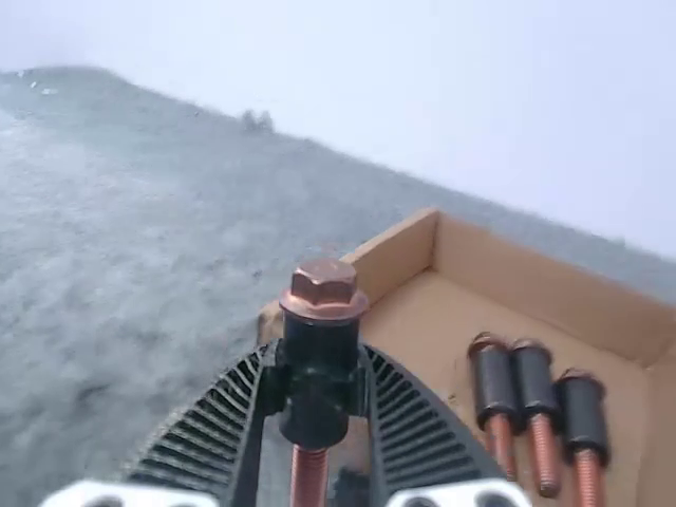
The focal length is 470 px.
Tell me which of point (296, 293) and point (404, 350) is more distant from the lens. point (404, 350)
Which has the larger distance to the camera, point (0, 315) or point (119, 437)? point (0, 315)
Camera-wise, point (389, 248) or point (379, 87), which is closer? point (389, 248)
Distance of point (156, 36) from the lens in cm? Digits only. 56.5
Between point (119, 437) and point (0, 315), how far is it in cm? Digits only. 9.8
